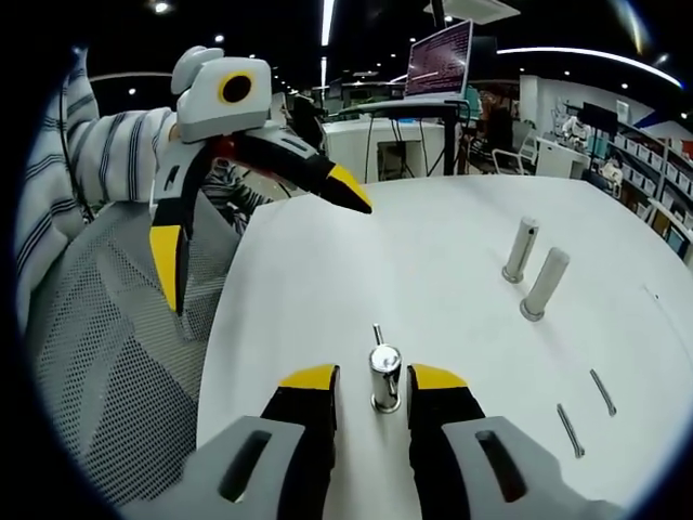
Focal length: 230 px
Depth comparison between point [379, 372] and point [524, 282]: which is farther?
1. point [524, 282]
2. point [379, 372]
1. point [524, 282]
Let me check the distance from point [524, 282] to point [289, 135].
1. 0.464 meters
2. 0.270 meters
2. 0.270 meters
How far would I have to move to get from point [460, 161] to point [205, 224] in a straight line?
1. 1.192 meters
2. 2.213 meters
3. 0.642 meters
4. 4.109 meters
2. 2.213 meters
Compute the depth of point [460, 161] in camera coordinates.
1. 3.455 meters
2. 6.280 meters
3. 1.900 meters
3. 1.900 meters
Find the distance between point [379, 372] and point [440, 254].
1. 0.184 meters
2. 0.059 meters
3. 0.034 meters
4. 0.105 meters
1. 0.184 meters
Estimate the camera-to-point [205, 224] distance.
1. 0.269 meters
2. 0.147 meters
1. 0.269 meters
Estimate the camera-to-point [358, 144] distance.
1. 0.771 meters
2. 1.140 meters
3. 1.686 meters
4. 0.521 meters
3. 1.686 meters
